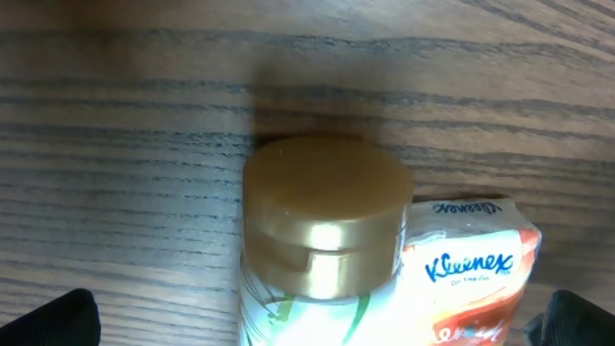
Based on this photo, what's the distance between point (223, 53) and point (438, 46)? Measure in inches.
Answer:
2.6 in
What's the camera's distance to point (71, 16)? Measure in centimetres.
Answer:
11.4 cm
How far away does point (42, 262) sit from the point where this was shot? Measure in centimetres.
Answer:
15.3 cm
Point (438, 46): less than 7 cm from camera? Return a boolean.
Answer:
false
